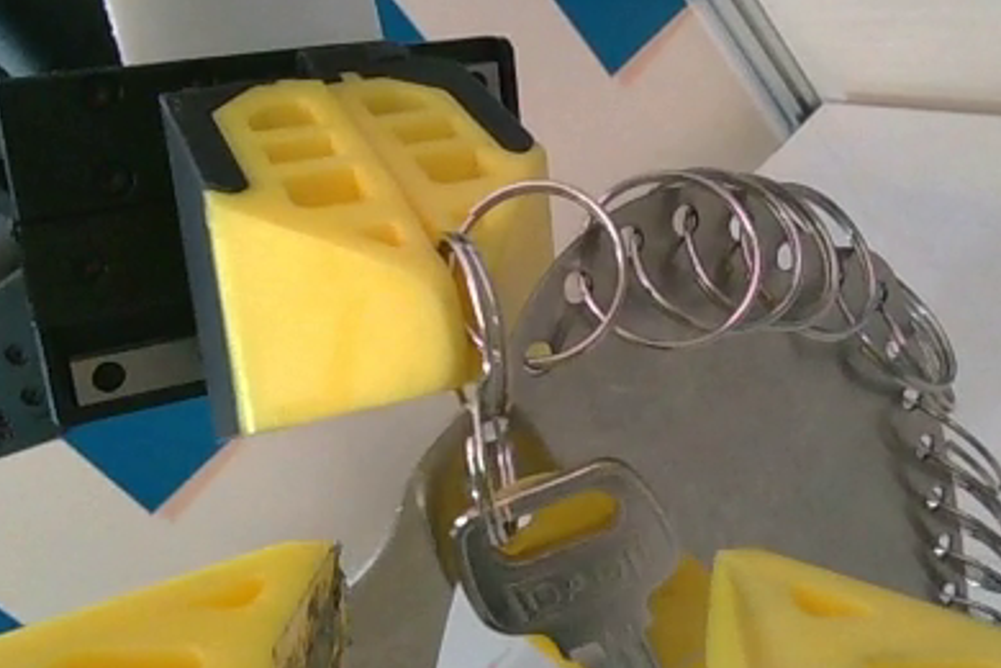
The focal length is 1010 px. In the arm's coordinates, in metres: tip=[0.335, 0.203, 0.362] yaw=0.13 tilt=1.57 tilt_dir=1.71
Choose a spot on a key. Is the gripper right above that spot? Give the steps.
Key: pixel (558, 605)
Where the gripper would land: below the picture
Offset right in the picture ≈ -0.008 m
Offset up in the picture ≈ 0.016 m
Picture right, in the arm's axes = (cos(yaw), sin(yaw)) = (cos(0.13), sin(0.13)) = (0.992, 0.130)
Picture up, in the arm's axes = (-sin(yaw), cos(yaw)) = (-0.130, 0.992)
Move = offset right · picture right + offset up · picture up = -0.008 · (0.992, 0.130) + 0.016 · (-0.130, 0.992) = (-0.010, 0.015) m
Target = tip + move = (0.335, 0.203) + (-0.010, 0.015) = (0.325, 0.218) m
Distance to move = √((-0.010)² + 0.015²) = 0.018 m
Lined up (within 0.02 m)? 0.018 < 0.02, so yes
